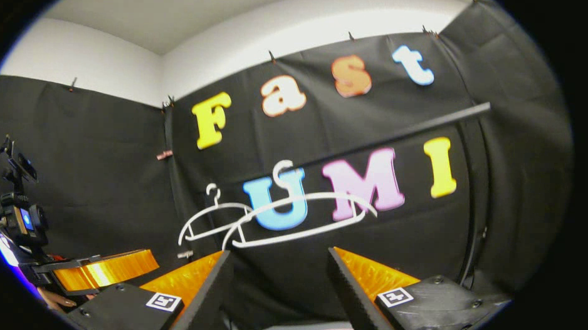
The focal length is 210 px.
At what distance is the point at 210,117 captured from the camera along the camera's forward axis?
1038 millimetres

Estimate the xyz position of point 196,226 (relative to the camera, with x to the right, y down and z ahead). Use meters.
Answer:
(-0.527, 0.387, 0.960)

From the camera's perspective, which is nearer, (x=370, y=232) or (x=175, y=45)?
(x=370, y=232)

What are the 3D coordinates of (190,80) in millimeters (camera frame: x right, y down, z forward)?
(-920, -875, 1487)

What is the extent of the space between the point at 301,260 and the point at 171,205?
2.615 ft

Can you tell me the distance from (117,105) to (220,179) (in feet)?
2.74

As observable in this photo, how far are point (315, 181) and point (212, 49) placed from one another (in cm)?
166.5

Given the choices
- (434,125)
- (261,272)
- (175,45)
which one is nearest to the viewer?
(434,125)

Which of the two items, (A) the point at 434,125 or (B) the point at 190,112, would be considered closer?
(A) the point at 434,125

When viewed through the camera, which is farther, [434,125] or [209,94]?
[209,94]

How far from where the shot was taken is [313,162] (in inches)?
35.72

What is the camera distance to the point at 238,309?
94.5cm

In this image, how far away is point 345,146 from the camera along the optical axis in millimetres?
883

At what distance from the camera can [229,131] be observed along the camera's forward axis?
1.01 metres

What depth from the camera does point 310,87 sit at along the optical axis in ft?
3.09

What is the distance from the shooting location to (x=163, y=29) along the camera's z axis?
1270 mm

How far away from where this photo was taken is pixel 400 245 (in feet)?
2.58

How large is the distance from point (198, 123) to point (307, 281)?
3.834ft

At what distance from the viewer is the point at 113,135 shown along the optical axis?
2.450 feet

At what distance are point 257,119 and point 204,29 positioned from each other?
5.553ft

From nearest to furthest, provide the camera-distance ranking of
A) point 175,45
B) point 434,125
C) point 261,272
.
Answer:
point 434,125
point 261,272
point 175,45

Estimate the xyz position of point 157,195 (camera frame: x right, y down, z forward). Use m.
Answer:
(-0.747, 0.198, 0.911)

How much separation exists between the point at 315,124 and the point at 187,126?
756 millimetres
